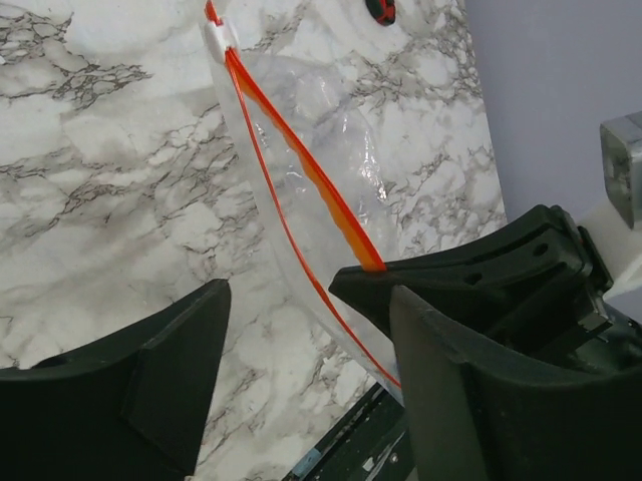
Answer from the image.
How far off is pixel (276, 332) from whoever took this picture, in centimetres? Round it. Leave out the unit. 37
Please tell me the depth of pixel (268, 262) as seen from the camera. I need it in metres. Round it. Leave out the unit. 0.37
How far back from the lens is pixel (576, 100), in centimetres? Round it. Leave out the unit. 61
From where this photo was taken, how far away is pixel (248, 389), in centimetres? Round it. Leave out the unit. 35
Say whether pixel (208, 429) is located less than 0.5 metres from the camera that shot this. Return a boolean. true
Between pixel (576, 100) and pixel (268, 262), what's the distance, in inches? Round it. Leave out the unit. 22
